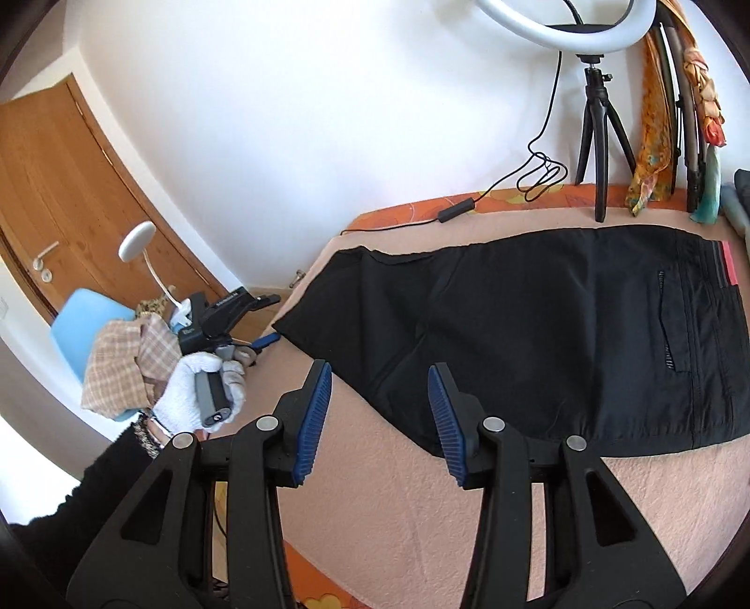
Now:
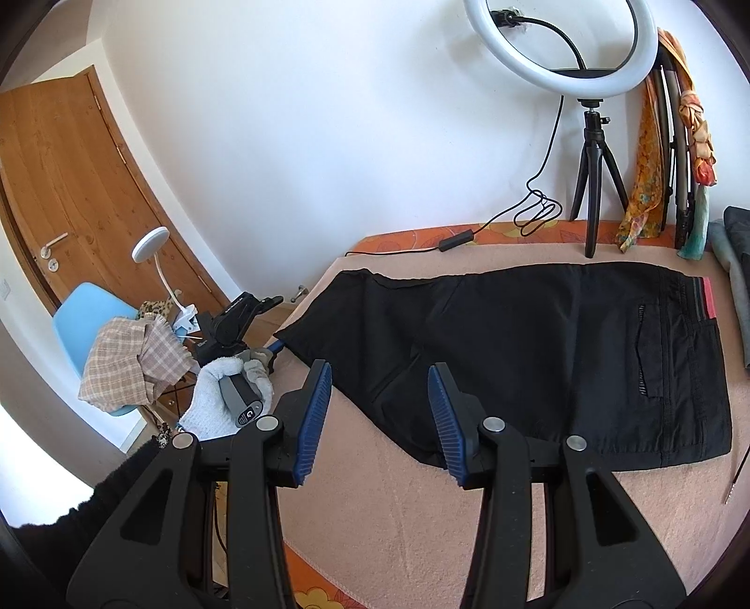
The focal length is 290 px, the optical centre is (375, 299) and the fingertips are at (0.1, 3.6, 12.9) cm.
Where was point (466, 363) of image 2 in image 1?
[476, 342]
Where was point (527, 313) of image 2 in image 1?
[538, 283]
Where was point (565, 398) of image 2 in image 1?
[588, 376]
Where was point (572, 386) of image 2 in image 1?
[596, 362]
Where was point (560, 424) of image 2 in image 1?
[585, 404]
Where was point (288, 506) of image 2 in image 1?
[289, 506]
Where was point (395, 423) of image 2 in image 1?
[403, 412]
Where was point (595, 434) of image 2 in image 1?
[623, 415]
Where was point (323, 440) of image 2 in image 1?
[324, 438]
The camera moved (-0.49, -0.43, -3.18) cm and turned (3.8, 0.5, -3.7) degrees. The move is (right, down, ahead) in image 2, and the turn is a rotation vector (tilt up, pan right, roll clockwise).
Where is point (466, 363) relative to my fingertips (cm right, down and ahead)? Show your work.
Match in image 1: (476, 342)
Lens distortion: small
Without the rotation = (476, 342) rotated by (-3.8, -0.5, 3.7) degrees = (471, 368)
Parallax in x = 471 - 466 = 5 px, too small to triangulate
Estimated depth: about 30.5 cm
Right of the camera: about 10.1 cm
Down from the camera: about 7.2 cm
From the fingertips = (right, down, depth) - fingertips = (10.1, 7.2, 30.5) - (0.1, 3.6, 12.9) = (10.0, 3.6, 17.6) cm
Between the fingers? no
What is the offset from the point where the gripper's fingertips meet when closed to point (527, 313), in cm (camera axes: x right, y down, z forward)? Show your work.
Match in image 1: (538, 283)
Lens distortion: too large to triangulate
Estimated depth: about 31.2 cm
Right of the camera: about 18.1 cm
Down from the camera: about 1.7 cm
From the fingertips = (right, down, depth) - fingertips = (18.1, 1.7, 31.2) - (0.1, 3.6, 12.9) = (18.0, -1.9, 18.3) cm
Between the fingers? no
